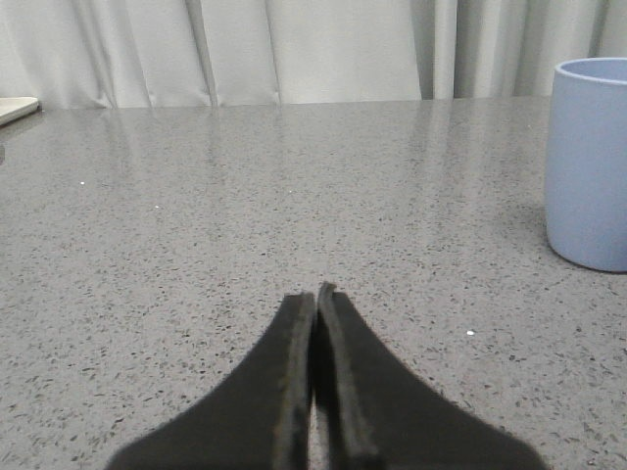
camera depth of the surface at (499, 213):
33.7 centimeters
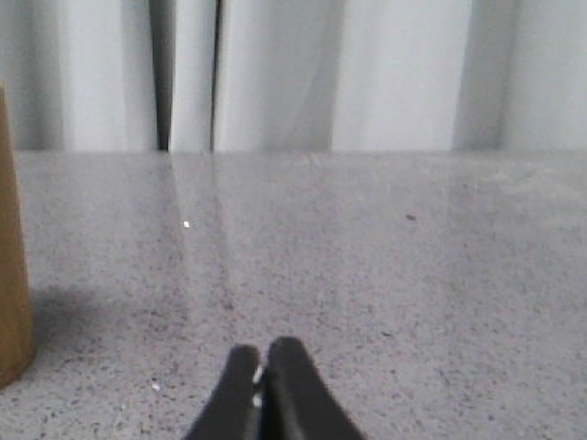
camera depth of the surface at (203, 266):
43.3 centimeters
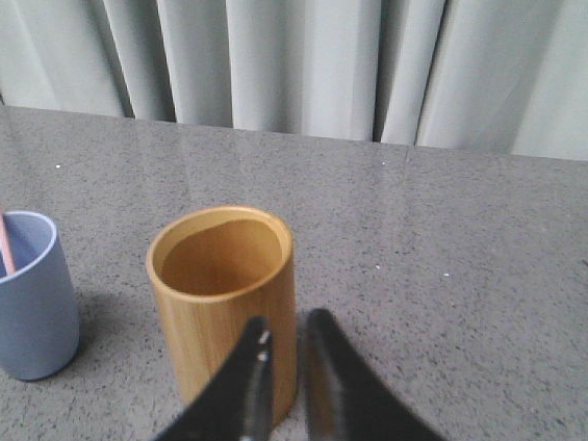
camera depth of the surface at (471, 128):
61.4 centimeters
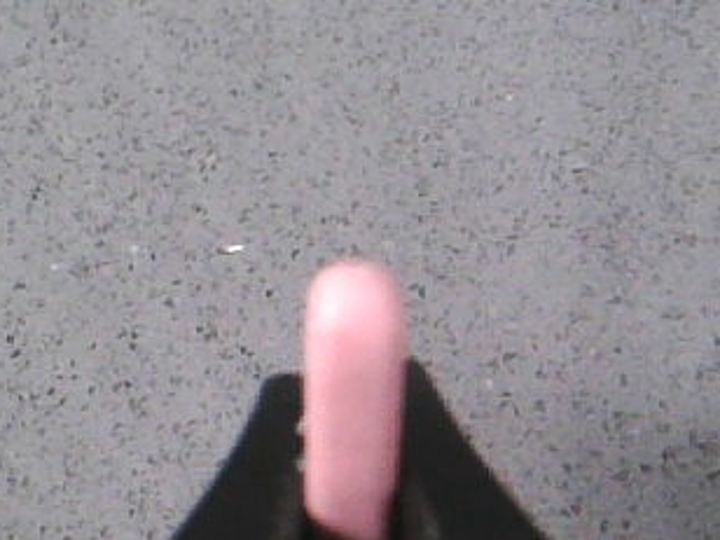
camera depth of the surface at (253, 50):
36.8 centimeters
